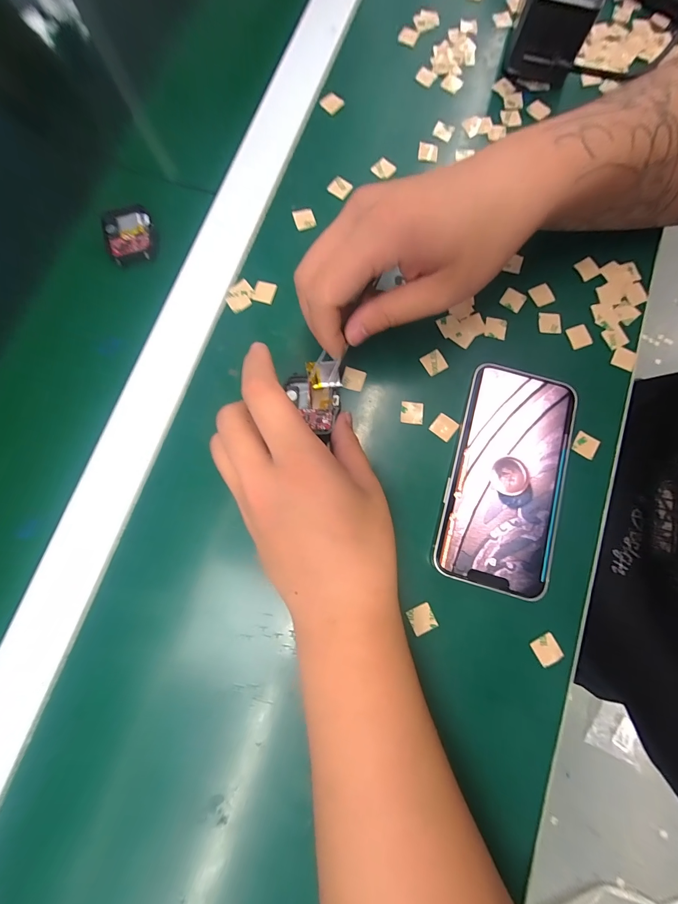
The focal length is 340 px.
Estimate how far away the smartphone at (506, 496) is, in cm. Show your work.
Opposite edges: (527, 374), (487, 587)
Physical span parallel to the image plane ≈ 14.4 cm
Span in pixels = √((527 - 487)² + (587 - 374)²) = 217 px
Distance = focal length · physical span / span in pixels = 340 · 14.4 / 217 = 22.6 cm
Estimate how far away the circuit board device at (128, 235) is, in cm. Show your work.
Opposite edges: (123, 209), (134, 260)
Physical span parallel to the image plane ≈ 4.1 cm
Span in pixels = √((134 - 123)² + (260 - 209)²) = 52 px
Distance = focal length · physical span / span in pixels = 340 · 4.1 / 52 = 26.8 cm
